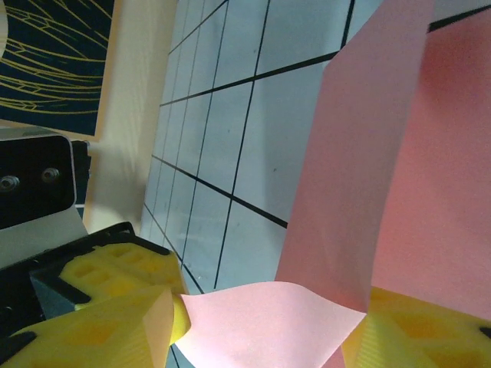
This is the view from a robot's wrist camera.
The axial distance from the jaws to the pink paper at (x=433, y=251) is 0.02m.
To point right at the pink paper at (x=433, y=251), I need to shift 0.06m to the right and 0.00m up.
